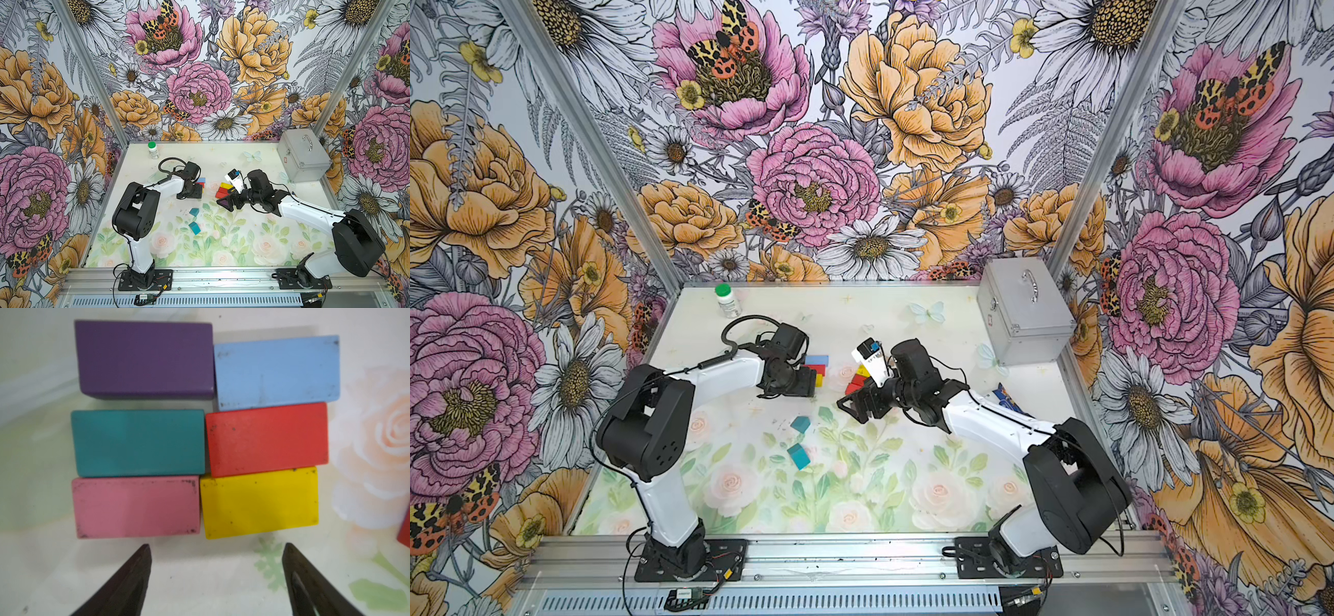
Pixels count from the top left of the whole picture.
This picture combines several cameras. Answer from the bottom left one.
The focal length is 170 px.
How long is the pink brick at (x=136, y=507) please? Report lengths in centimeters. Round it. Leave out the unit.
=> 6
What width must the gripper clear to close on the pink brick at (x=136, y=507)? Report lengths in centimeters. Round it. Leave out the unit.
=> 3
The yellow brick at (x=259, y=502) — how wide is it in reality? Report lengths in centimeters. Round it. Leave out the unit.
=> 3
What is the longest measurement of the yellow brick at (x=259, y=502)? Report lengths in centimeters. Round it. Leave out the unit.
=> 6
